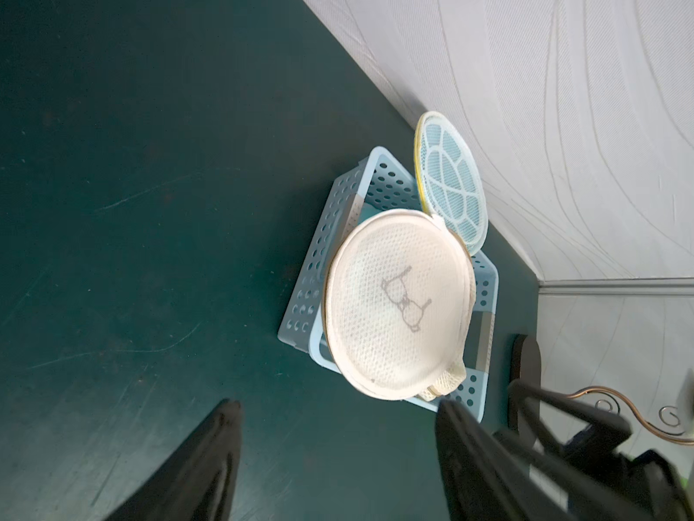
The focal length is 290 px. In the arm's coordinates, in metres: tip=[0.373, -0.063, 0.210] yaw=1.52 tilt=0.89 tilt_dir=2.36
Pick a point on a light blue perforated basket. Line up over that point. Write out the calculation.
Light blue perforated basket: at (394, 190)
Spot straight below the gripper: (189, 344)
Offset right in the picture ~ 0.198 m
Offset up in the picture ~ 0.154 m
Picture right, in the arm's axes = (cos(yaw), sin(yaw)) = (cos(1.52), sin(1.52)) = (0.051, 0.999)
Picture up, in the arm's axes = (-sin(yaw), cos(yaw)) = (-0.999, 0.051)
Move = offset right * picture right + offset up * picture up = 0.198 * (0.051, 0.999) + 0.154 * (-0.999, 0.051) = (-0.144, 0.206) m
Target = tip + move = (0.373, -0.063) + (-0.144, 0.206) = (0.229, 0.143) m
Distance to move = sqrt((-0.144)**2 + 0.206**2) = 0.251 m
Lined up to begin with (within 0.02 m)? 0.251 >= 0.02, so no
